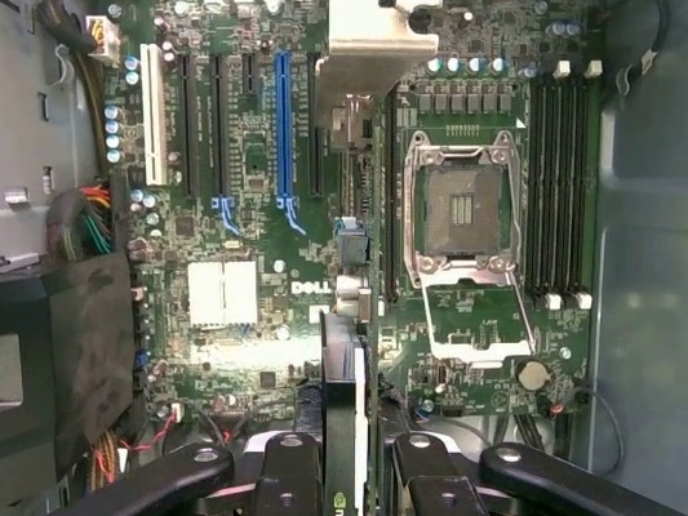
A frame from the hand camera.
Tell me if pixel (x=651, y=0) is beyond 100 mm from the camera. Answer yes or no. yes
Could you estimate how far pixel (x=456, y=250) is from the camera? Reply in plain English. Looks like 339 mm.
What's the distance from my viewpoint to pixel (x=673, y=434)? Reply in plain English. 276 mm, roughly.
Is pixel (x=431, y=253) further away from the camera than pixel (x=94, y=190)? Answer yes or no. yes
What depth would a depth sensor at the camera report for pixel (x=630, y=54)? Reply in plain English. Maybe 305 mm.
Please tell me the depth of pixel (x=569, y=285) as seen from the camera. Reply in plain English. Somewhere near 344 mm.
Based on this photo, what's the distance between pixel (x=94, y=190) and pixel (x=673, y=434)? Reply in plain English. roughly 345 mm
